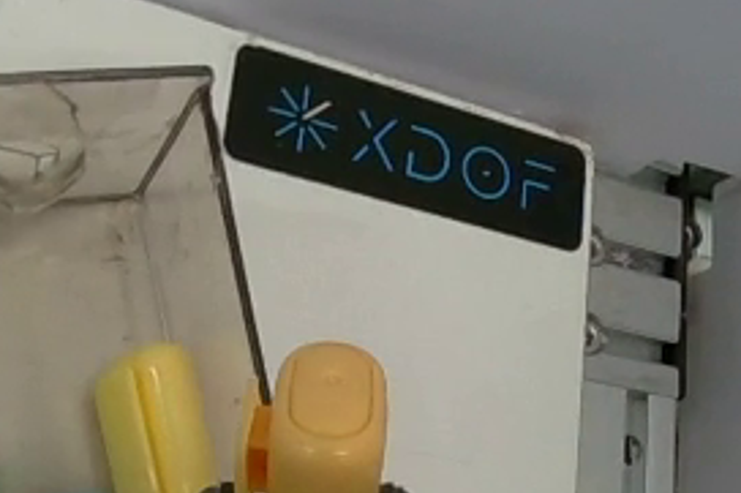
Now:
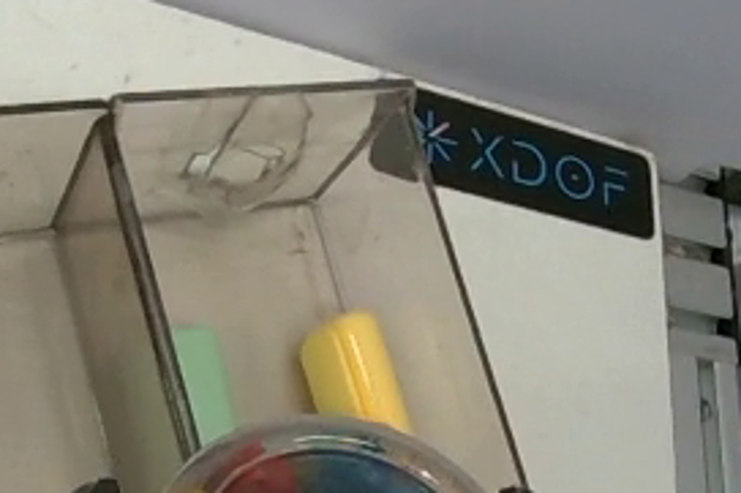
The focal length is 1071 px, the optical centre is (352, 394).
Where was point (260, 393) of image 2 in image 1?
[44, 437]
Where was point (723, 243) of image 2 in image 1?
[677, 252]
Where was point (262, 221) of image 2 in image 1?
[69, 221]
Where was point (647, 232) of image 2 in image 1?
[572, 242]
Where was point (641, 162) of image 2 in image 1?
[574, 154]
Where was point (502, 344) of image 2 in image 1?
hidden
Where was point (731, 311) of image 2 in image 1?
[678, 334]
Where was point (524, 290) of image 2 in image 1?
[405, 309]
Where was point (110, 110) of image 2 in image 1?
out of view
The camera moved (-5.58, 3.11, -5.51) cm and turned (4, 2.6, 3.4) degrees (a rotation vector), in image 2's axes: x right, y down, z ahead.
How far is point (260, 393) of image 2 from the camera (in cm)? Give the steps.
In image 1: (44, 437)
Lens distortion: small
Corrected for the turn = (44, 437) rotated by (-4, -2.6, -3.4) degrees = (-6, 533)
Shift in x = -6 - 260 = -266 px
Pixels from centre = -6 - 352 = -358 px
Depth = (focal length * move right - pixels from centre * move ahead) / shift = (1071 * (-5.58) - (-358) * (-5.51)) / (-266) = (-5976.18 - 1972.58) / (-266) = -7948.76 / (-266) = 29.9 cm
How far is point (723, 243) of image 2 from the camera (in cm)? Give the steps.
In image 1: (677, 252)
Lens distortion: small
Corrected for the turn = (677, 252) rotated by (-4, -2.6, -3.4) degrees = (616, 312)
Shift in x = 616 - 723 = -107 px
Pixels from centre = 616 - 352 = 264 px
Depth = (focal length * move right - pixels from centre * move ahead) / shift = (1071 * (-5.58) - 264 * (-5.51)) / (-107) = (-5976.18 - (-1454.64)) / (-107) = -4521.54 / (-107) = 42.3 cm
